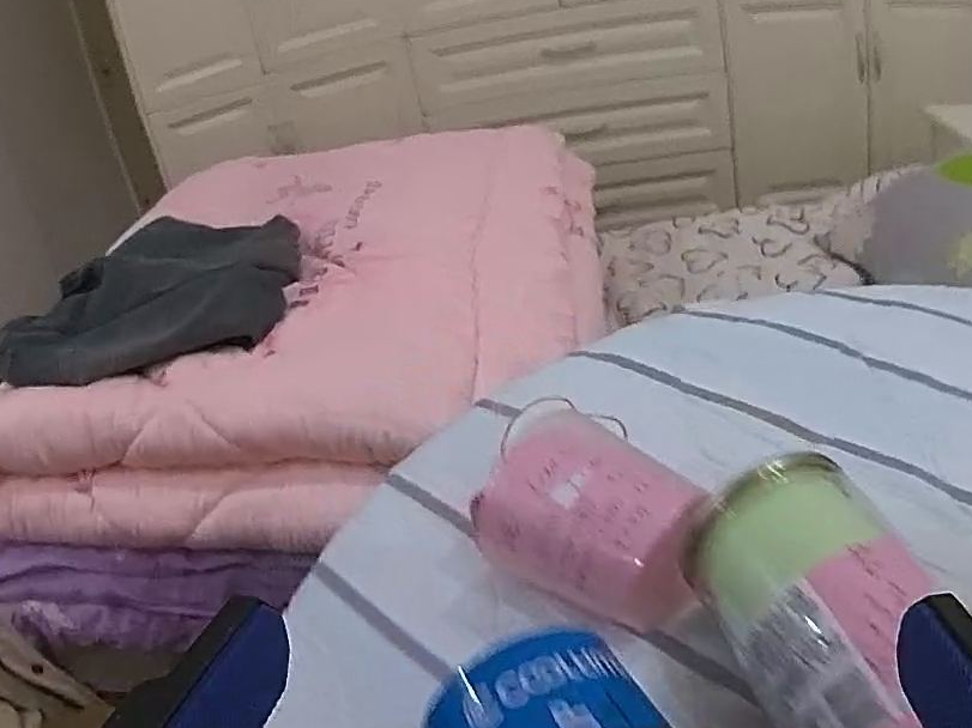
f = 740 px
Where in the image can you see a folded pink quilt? (291, 365)
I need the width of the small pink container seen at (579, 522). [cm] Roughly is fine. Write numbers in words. eight centimetres
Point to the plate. not found
